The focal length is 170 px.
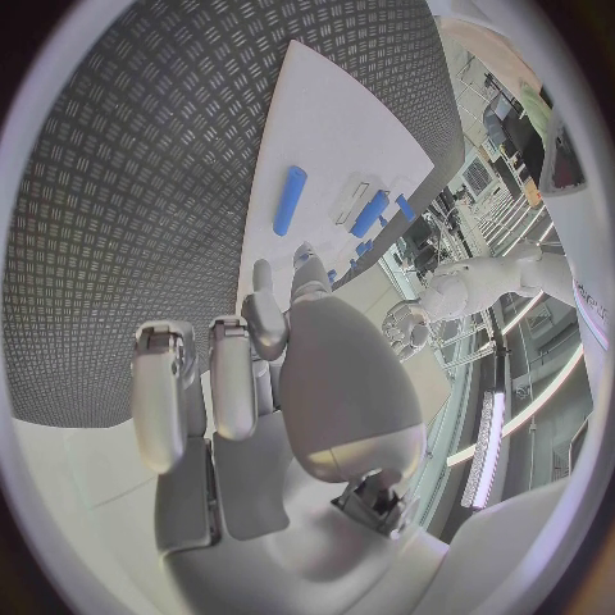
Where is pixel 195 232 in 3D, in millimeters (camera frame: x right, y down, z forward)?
(-81, -45, 111)

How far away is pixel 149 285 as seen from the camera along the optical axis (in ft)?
0.367

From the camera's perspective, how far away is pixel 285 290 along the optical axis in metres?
0.307

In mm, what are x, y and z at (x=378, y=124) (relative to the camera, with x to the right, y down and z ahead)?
(72, -137, 117)

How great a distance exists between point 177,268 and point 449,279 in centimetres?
49.7

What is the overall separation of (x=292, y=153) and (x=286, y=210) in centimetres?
3.7

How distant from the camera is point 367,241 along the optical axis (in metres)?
0.373

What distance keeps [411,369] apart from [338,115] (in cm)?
144.9

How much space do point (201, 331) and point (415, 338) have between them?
1.564 feet

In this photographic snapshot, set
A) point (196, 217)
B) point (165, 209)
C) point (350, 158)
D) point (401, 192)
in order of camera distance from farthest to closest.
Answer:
point (401, 192) → point (350, 158) → point (196, 217) → point (165, 209)

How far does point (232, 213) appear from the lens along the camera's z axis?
0.401 ft

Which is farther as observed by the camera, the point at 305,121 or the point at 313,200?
the point at 313,200

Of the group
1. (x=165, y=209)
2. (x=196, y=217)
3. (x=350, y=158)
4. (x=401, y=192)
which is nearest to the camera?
(x=165, y=209)

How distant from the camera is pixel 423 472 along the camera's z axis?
5.387 feet

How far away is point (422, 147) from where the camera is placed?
0.606 ft

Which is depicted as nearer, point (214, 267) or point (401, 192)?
point (214, 267)

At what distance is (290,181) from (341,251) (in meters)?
0.243

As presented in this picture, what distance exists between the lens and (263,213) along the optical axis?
13.7 centimetres

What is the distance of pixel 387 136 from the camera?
0.135 meters

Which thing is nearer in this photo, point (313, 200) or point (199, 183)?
point (199, 183)

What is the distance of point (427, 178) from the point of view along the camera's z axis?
0.300m

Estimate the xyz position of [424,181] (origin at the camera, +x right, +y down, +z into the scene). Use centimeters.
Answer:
(28.8, -23.6, 30.1)

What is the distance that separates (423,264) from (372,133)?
1.861 metres
